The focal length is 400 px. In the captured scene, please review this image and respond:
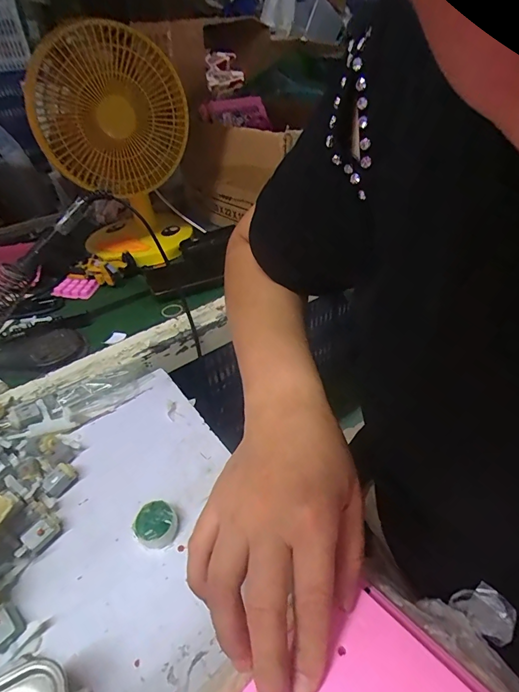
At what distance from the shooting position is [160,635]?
27.1cm

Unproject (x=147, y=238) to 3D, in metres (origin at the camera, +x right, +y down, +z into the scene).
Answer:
(-0.202, -0.194, 0.717)

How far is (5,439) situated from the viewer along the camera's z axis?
38.5cm

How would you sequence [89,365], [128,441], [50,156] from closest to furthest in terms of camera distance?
[128,441] < [89,365] < [50,156]

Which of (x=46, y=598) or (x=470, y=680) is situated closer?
(x=470, y=680)

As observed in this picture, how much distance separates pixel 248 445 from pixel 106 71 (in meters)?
0.579

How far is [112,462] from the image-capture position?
38.2 cm

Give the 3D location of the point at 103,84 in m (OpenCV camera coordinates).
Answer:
(-0.218, -0.367, 0.558)

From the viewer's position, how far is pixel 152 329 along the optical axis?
51.6 centimetres

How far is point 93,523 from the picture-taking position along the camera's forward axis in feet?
1.099

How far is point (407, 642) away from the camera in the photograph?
0.711 feet

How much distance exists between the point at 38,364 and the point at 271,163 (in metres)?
0.432

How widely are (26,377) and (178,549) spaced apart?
285 millimetres

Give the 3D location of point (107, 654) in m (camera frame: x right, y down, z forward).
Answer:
(-0.101, 0.206, 0.265)

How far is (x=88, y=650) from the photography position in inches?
10.54

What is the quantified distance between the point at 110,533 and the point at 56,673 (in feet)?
0.340

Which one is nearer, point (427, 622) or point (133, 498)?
point (427, 622)

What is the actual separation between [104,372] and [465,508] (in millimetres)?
411

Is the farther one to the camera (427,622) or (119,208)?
(119,208)

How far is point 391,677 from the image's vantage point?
20.4 centimetres

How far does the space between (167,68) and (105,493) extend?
1.879 ft

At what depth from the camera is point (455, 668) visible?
0.212 meters

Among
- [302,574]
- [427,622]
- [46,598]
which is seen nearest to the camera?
[302,574]
